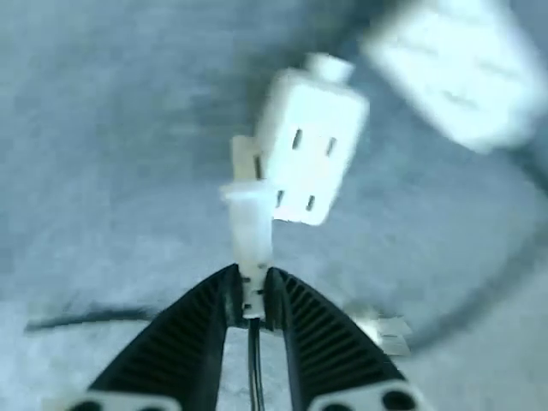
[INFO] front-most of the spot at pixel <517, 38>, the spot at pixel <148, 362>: the spot at pixel <148, 362>
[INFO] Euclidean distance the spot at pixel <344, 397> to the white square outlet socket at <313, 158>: 3 inches
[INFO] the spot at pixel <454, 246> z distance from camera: 7 inches
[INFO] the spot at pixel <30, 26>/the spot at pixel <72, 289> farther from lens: the spot at pixel <72, 289>
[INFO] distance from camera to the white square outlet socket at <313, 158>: 5 inches
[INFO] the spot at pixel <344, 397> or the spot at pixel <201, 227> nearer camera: the spot at pixel <344, 397>
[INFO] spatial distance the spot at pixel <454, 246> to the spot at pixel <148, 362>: 5 inches
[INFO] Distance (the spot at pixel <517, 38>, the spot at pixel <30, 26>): 7 inches
